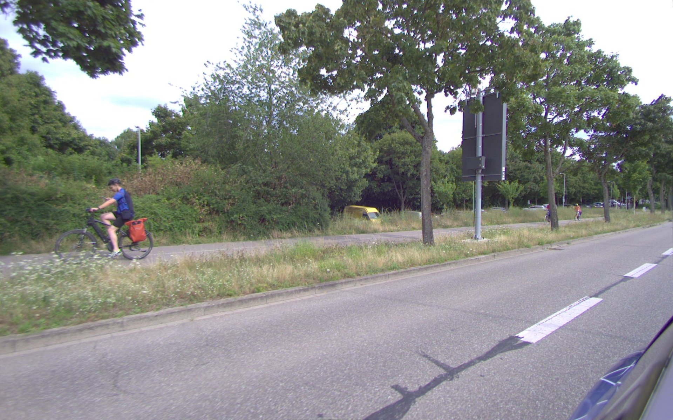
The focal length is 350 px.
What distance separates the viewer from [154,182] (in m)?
12.6

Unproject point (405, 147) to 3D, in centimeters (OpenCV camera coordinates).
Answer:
(831, -637, 3951)

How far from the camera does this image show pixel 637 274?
303 inches

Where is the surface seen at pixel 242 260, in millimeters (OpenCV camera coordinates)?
(-1955, 1150, 7620)

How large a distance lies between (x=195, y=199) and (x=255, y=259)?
5579mm

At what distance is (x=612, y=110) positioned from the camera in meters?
19.8

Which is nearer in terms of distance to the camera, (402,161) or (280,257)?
(280,257)

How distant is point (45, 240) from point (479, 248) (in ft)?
39.2

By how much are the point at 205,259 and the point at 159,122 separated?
772 inches

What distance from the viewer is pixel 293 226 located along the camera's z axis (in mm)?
14279

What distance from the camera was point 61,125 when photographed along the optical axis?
1067 inches

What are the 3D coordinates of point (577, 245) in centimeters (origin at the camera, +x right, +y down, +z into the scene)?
(982, 151, 1390)

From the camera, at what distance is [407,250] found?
9609 millimetres

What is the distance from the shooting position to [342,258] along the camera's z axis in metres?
8.14

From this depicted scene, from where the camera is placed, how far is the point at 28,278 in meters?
4.71

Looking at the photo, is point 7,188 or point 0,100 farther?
point 0,100

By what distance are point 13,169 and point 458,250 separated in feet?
44.5

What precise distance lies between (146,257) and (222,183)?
5078mm

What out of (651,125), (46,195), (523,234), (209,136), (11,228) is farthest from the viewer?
(651,125)

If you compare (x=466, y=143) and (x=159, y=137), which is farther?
(x=159, y=137)

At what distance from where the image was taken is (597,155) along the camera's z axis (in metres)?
26.2

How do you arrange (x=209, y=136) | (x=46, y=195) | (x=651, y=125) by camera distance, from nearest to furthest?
(x=46, y=195)
(x=209, y=136)
(x=651, y=125)

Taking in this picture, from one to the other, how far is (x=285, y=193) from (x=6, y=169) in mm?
9809
